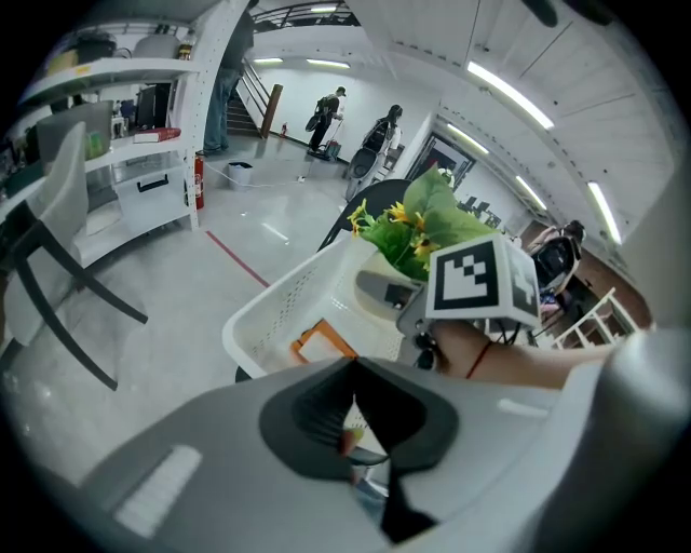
**What's the camera depth reading for the spot at x=217, y=179 (mm)?**
1261mm

**Which object lies further away from the lens, the spot at x=410, y=136 or the spot at x=289, y=385?**
the spot at x=410, y=136

**Next, the distance between the spot at x=498, y=299 and the spot at x=289, y=385. Give it in mm.**
125mm

**Tell me the distance between the camera and the spot at x=498, y=299. Give it in mm.**
80mm

**Find the distance between the spot at x=401, y=325 and the camera. Give it in mm.**
150mm

**Distance of the spot at x=410, y=136 relative to the spot at x=217, y=179 (mm)?**
3812mm

**Could you estimate how far the spot at x=342, y=292 is from the camera (mm)?**
481mm

**depth of the spot at x=288, y=132
Give it in mm.**
3539mm

